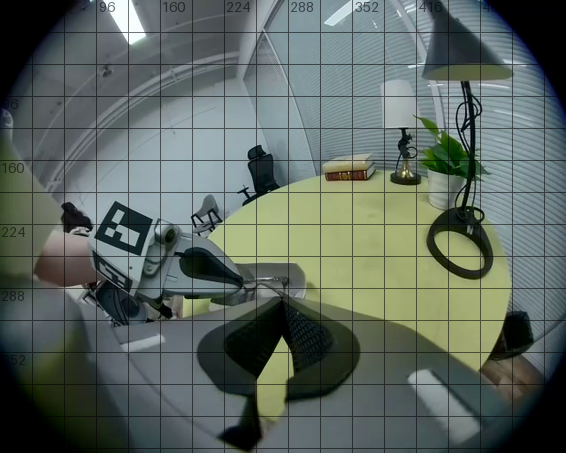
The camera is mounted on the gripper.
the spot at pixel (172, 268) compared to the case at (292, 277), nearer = spot at pixel (172, 268)
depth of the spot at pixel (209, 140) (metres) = 1.8
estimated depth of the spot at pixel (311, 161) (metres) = 1.3
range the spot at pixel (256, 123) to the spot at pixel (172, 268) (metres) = 2.6
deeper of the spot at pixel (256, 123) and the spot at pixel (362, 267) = spot at pixel (256, 123)
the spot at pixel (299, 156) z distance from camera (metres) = 1.4
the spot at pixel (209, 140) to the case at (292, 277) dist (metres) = 2.6
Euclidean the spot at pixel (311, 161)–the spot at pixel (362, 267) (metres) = 1.4
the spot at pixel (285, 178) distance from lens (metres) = 2.1
